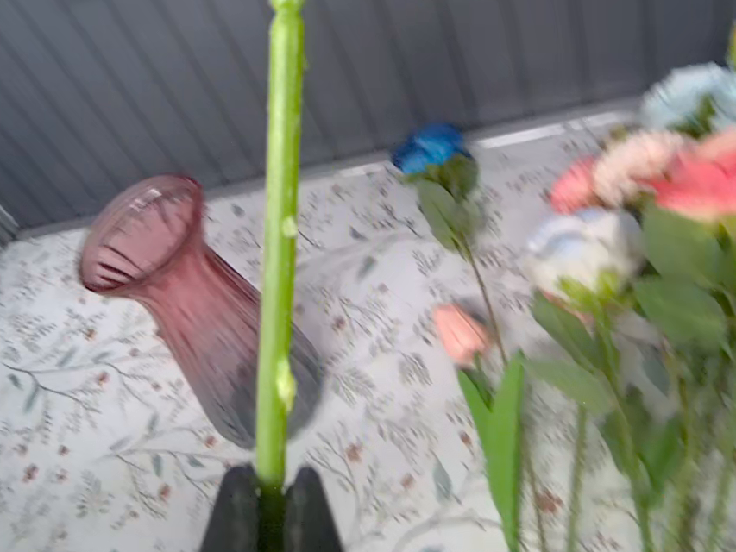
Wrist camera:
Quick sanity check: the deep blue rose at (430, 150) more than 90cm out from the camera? No
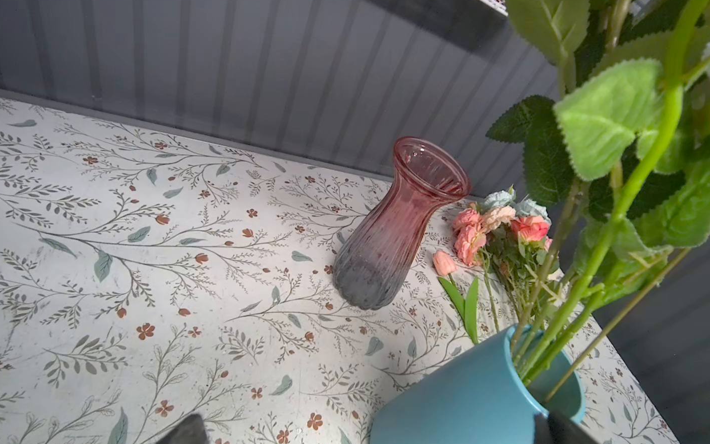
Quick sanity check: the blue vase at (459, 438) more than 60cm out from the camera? No
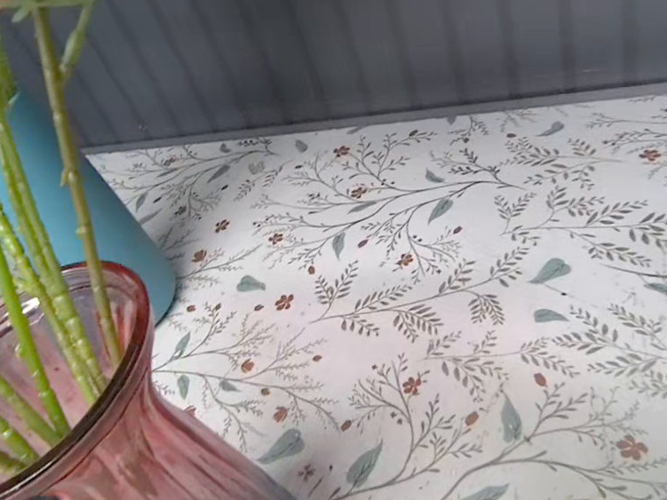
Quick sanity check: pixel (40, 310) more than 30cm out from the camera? No
